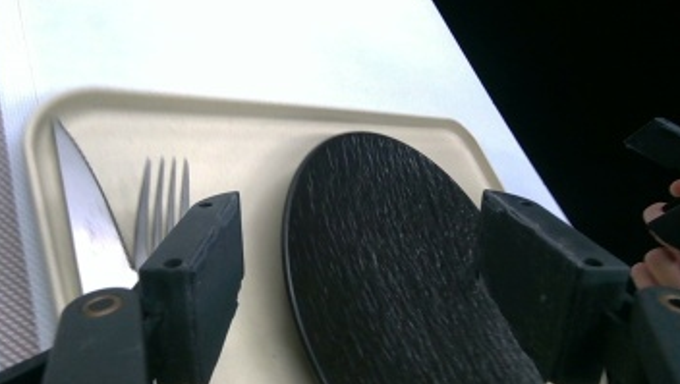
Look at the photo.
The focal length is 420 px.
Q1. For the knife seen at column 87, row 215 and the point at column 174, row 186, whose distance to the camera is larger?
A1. the point at column 174, row 186

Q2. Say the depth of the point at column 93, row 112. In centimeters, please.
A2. about 18.6 cm

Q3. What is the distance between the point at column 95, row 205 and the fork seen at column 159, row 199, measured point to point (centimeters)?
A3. about 2.7 cm

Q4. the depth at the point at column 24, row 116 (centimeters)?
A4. about 16.8 cm

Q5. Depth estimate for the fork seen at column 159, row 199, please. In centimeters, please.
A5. about 18.9 cm

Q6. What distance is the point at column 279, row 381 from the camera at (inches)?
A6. about 7.3 in

